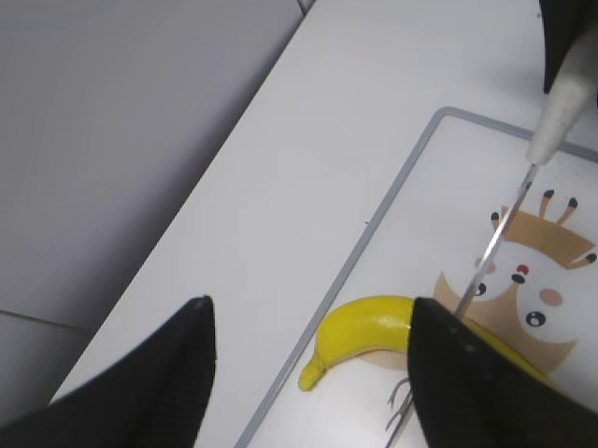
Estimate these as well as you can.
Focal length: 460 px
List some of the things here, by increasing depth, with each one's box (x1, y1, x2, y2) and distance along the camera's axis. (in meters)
- yellow banana: [299, 296, 548, 391], 0.294 m
- white tray: [235, 107, 598, 448], 0.343 m

